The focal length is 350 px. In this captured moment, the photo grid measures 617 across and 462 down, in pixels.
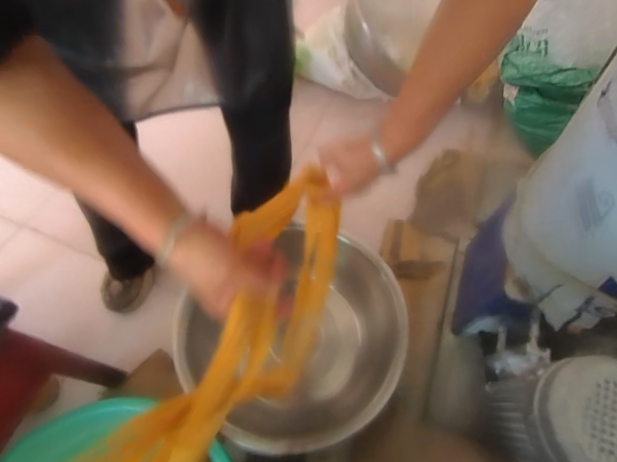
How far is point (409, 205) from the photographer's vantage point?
3.467ft

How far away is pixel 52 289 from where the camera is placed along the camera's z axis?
997 millimetres

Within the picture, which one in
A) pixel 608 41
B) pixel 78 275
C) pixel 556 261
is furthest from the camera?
pixel 78 275

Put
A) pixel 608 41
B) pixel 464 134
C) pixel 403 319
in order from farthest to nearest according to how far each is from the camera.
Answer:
1. pixel 464 134
2. pixel 608 41
3. pixel 403 319

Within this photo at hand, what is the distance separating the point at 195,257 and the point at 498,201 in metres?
0.93

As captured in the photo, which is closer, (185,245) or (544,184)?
(185,245)

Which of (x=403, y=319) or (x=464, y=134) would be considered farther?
(x=464, y=134)

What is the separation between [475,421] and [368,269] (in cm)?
38.4

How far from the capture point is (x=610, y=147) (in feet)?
1.17

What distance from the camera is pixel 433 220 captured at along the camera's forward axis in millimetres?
1057

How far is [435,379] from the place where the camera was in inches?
31.42

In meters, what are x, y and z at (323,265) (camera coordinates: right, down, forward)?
(0.029, 0.064, 0.649)

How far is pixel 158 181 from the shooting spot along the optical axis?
34.7cm

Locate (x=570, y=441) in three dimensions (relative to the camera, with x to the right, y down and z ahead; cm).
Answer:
(31.4, 25.3, 40.0)

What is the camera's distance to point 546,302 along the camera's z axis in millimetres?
521

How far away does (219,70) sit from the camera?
0.56 m

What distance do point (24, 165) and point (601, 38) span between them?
1.16 m

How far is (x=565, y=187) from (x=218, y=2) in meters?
0.51

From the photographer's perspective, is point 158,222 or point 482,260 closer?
point 158,222

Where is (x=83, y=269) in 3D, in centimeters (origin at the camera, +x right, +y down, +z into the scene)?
(-66.1, 11.5, 107.4)

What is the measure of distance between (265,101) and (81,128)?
0.31 meters

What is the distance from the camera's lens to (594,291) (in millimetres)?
436

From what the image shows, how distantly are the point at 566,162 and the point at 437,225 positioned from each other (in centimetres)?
61.5
